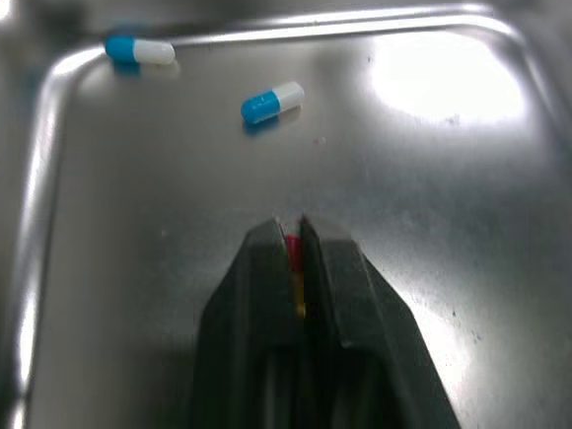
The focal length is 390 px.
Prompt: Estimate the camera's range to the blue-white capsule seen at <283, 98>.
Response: 12 cm

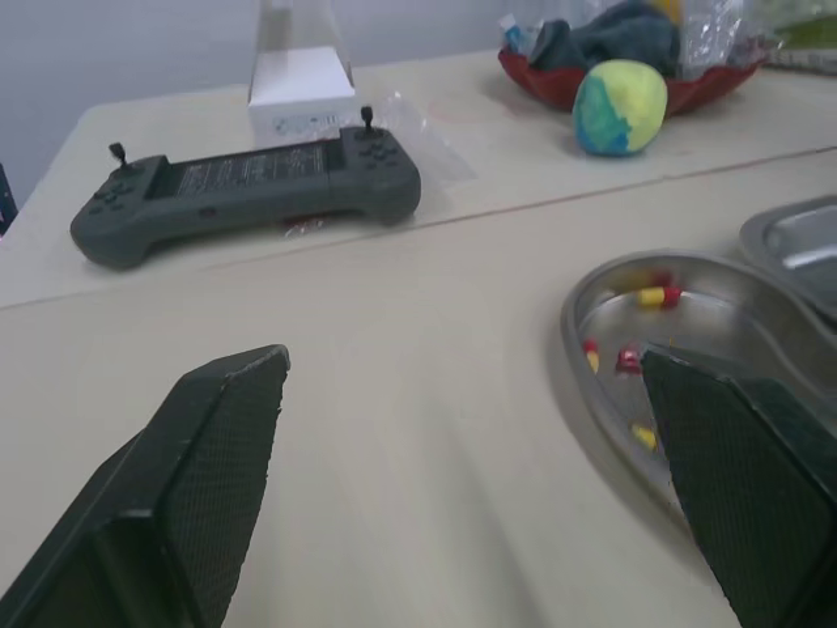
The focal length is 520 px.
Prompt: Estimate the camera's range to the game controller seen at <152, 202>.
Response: 31 cm

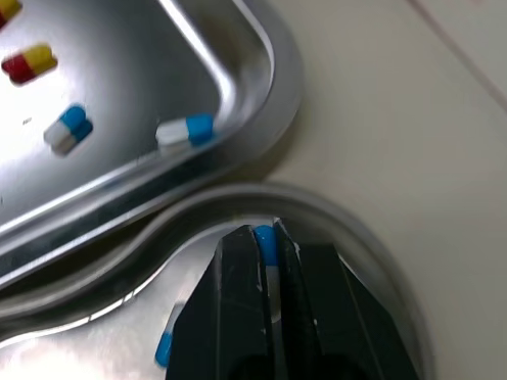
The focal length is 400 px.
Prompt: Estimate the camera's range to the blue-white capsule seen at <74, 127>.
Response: 16 cm

